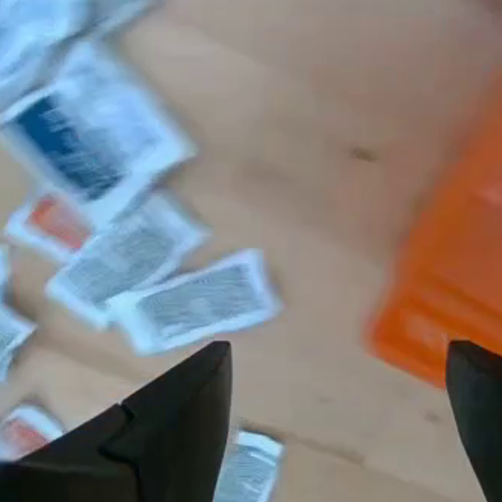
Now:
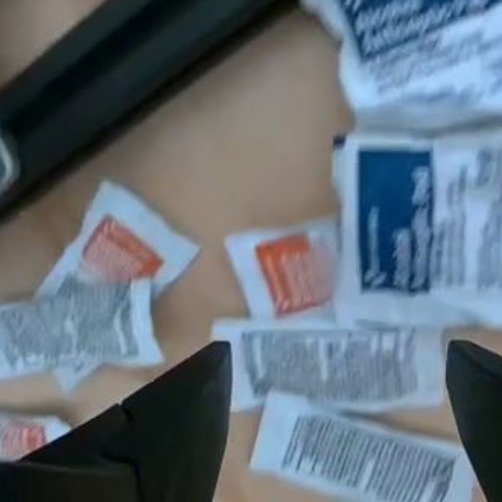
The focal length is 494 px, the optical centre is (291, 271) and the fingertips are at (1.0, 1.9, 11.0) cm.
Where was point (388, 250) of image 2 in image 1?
[80, 166]
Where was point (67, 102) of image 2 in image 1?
out of view
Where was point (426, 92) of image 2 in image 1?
[9, 63]
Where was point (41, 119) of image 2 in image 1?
out of view
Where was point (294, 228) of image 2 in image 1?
[34, 196]
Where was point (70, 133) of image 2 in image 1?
out of view
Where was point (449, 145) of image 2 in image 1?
[52, 83]
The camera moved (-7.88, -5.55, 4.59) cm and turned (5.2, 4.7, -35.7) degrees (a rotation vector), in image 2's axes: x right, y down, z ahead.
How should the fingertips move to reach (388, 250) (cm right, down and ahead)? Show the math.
In image 1: (80, 166)
Lens distortion: small
With the camera's turn undone = (80, 166) rotated by (-5.2, -4.7, 35.7) degrees = (129, 91)
Shift in x = 129 - 388 = -259 px
Pixels from centre = 129 - 291 = -162 px
Depth = (focal length * move right - pixels from centre * move ahead) / shift = (494 * (-7.88) - (-162) * 4.59) / (-259) = (-3892.72 - (-743.58)) / (-259) = -3149.14 / (-259) = 12.2 cm
Right of the camera = (x - centre x) * depth / focal length = (388 - 291) * 12.2 / 494 = 2.4 cm
Down from the camera = (y - centre y) * depth / focal length = (250 - 271) * 12.2 / 494 = -0.5 cm
Offset = (right, down, depth) - fingertips = (2.4, -0.5, 12.2) - (1.0, 1.9, 11.0) = (1.4, -2.4, 1.2) cm
Would closing now pinch that exact spot? no
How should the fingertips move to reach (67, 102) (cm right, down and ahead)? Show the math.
In image 1: out of view, so can't triangulate
Depth by eye: about 11.4 cm
Right of the camera = (x - centre x) * depth / focal length = (67 - 291) * 11.4 / 494 = -5.2 cm
Down from the camera = (y - centre y) * depth / focal length = (102 - 271) * 11.4 / 494 = -3.9 cm
Offset = (right, down, depth) - fingertips = (-5.2, -3.9, 11.4) - (1.0, 1.9, 11.0) = (-6.2, -5.8, 0.4) cm
Would closing now pinch that exact spot? no
